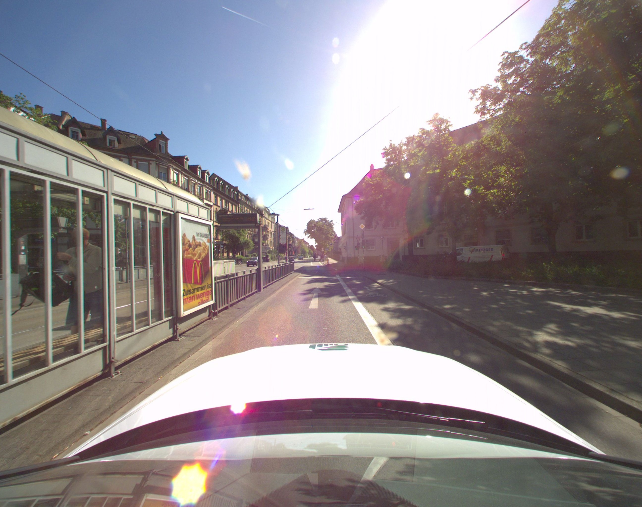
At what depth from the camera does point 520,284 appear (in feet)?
29.4

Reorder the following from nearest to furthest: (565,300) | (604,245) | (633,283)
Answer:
(565,300)
(633,283)
(604,245)

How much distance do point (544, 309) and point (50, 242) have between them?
8.46 meters

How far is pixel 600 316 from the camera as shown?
4.76 metres

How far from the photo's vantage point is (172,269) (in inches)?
165

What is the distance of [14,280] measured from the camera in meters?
2.07

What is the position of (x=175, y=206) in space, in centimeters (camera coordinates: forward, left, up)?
(434, 270, 81)

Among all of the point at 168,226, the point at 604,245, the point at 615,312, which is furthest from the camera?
the point at 604,245

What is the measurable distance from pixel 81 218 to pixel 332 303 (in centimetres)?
623

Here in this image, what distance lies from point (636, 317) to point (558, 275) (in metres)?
4.54

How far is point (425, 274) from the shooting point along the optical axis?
13.3m

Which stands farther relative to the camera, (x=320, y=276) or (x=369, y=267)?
(x=369, y=267)

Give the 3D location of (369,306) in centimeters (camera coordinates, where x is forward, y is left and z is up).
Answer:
(724, -132, -161)

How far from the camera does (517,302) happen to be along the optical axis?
6311mm

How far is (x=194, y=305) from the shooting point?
4815 mm

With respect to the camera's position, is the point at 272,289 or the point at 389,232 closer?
the point at 272,289

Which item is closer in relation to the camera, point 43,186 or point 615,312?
point 43,186

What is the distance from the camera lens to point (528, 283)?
874 cm

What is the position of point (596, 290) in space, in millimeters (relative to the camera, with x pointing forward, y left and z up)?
(6980, -7883, -1086)

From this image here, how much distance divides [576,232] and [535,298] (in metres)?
23.6

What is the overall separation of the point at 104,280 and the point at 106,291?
169 millimetres

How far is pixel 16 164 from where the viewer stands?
6.84 ft

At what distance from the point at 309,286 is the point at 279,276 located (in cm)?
260
